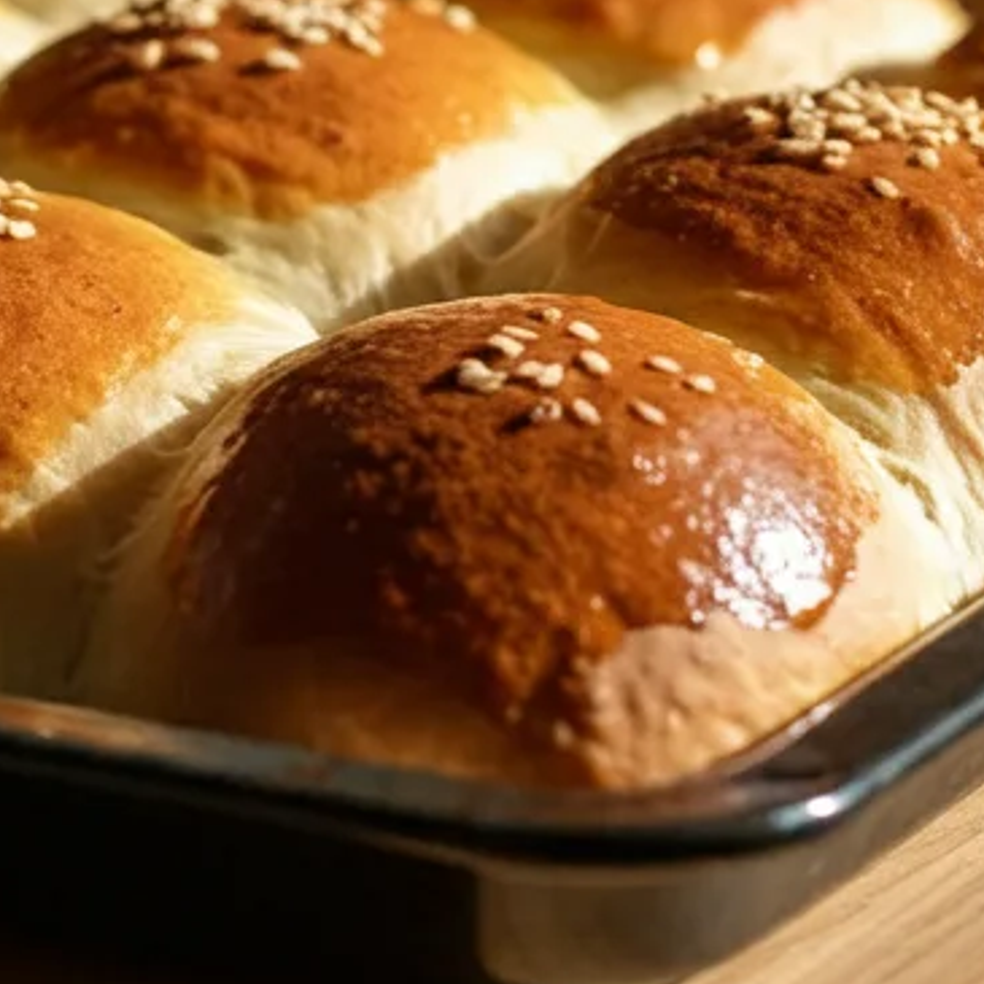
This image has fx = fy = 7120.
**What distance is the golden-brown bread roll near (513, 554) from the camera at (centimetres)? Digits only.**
65.0

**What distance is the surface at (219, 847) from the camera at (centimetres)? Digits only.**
63.0

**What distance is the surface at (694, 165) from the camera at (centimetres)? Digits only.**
73.6

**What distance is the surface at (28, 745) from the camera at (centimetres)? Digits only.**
63.1

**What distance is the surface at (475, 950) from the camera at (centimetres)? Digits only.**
62.4

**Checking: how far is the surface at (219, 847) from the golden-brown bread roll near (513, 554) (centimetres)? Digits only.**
4.3

